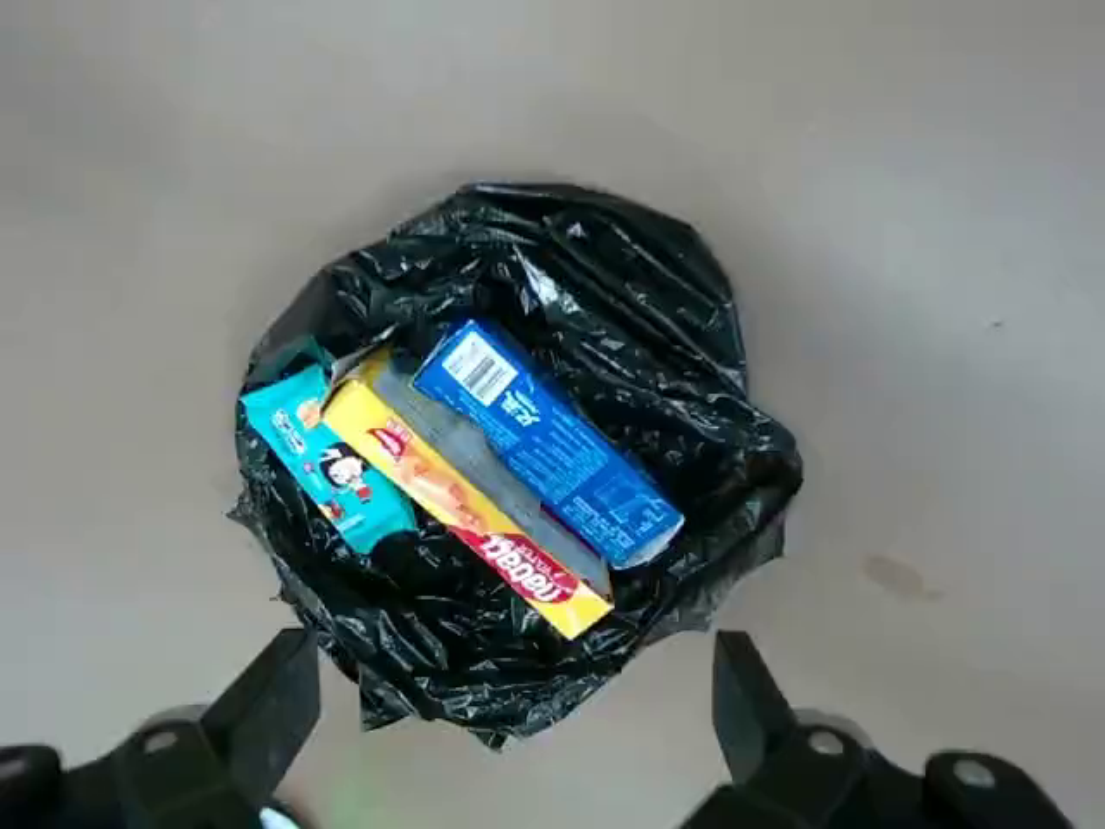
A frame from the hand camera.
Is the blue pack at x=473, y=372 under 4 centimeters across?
No
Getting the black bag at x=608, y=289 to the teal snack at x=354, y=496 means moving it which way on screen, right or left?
left
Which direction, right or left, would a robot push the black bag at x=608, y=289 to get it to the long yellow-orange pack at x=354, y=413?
left
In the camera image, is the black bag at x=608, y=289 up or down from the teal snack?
up
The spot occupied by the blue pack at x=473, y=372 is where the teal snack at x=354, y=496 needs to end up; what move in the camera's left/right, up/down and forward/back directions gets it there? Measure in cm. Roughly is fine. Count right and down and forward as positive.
(+9, -8, -7)
